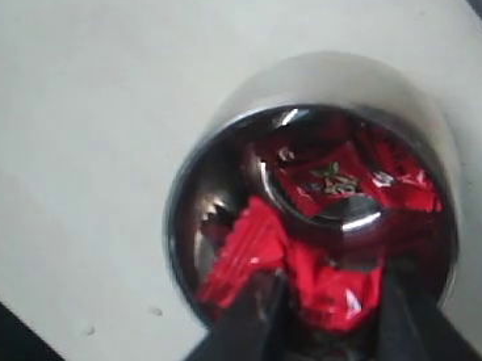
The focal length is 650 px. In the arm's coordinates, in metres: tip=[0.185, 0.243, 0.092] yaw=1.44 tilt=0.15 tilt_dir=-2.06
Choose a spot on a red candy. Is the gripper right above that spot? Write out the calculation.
Red candy: at (338, 288)
Where the gripper would land: (335, 316)
Error right in the picture ≈ 0.001 m
Error up in the picture ≈ 0.007 m
Picture right, in the arm's axes = (cos(yaw), sin(yaw)) = (cos(1.44), sin(1.44)) = (0.130, 0.991)
Picture up, in the arm's axes = (-sin(yaw), cos(yaw)) = (-0.991, 0.130)
Move = error right × picture right + error up × picture up = 0.001 × (0.130, 0.991) + 0.007 × (-0.991, 0.130) = (-0.007, 0.002) m
Target = tip + move = (0.185, 0.243) + (-0.007, 0.002) = (0.178, 0.245) m
Distance to move = √((-0.007)² + 0.002²) = 0.007 m
Lined up (within 0.02 m)? 0.007 < 0.02, so yes
